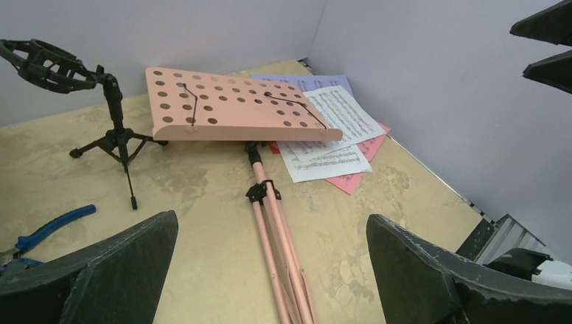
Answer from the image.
Q: Camera-wise, point (159, 88) or point (0, 265), which is closer?
A: point (0, 265)
Q: depth of point (530, 197)
I need it in centimetres.
A: ~71.5 cm
Q: How far does the camera sit from point (393, 30)? I need it in centimetres.
A: ~82.0 cm
Q: Given point (403, 62) and point (142, 317), return the one farther from the camera.
A: point (403, 62)
Q: Camera distance of point (407, 225)? I need it in centimetres.
A: ~67.3 cm
